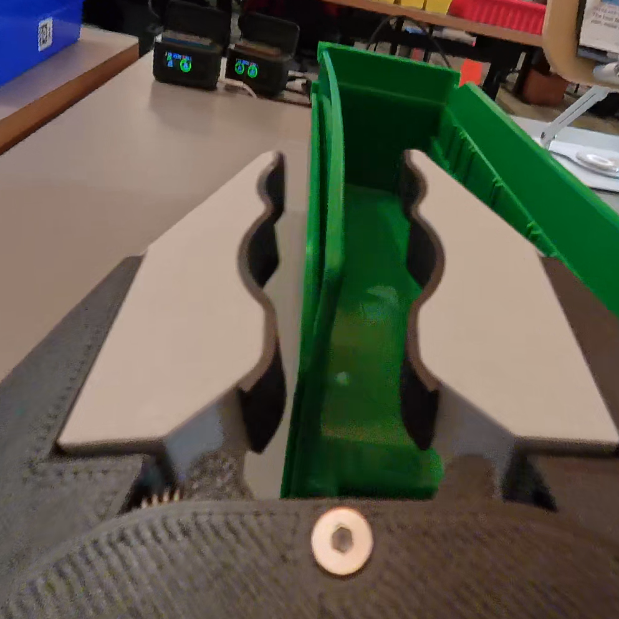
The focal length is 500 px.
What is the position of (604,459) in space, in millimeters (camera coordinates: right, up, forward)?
(37, -17, 65)

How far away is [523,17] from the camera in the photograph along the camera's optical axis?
165.5cm

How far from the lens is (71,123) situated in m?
0.445

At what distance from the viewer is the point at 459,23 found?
5.127 feet

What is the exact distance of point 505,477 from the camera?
2.72 inches

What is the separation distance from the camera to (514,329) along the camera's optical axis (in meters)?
0.079

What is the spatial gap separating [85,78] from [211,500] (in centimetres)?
61.2

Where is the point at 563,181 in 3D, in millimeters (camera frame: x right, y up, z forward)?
(105, 54, 191)

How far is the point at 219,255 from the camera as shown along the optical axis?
0.094m

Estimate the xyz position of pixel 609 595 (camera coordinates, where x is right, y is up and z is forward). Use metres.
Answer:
(0.028, -0.025, 0.052)

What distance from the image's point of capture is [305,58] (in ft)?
7.347

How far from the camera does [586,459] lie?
65 mm

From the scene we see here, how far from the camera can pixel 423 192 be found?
0.358 ft
